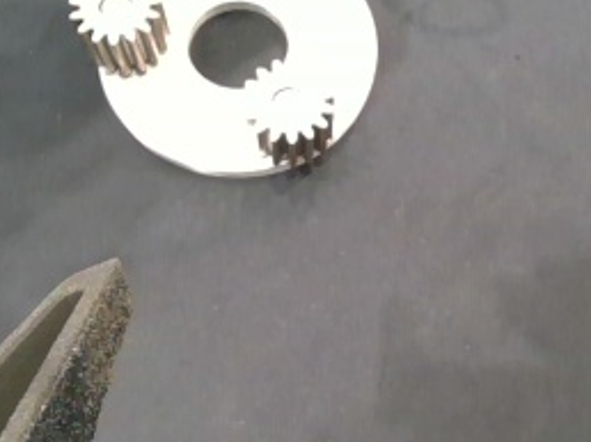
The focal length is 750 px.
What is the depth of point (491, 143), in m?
0.370
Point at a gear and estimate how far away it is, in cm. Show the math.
Position in the image: (120, 19)
Edge pixels: (85, 40), (161, 2)
Span in pixels = sqrt((161 - 85)^2 + (40 - 2)^2) = 85 px
True span ≈ 3.9 cm
Distance from the camera = focal length * true span / span in pixels = 750 * 3.9 / 85 = 34.4 cm
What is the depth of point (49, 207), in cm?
35.0
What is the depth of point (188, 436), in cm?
32.7
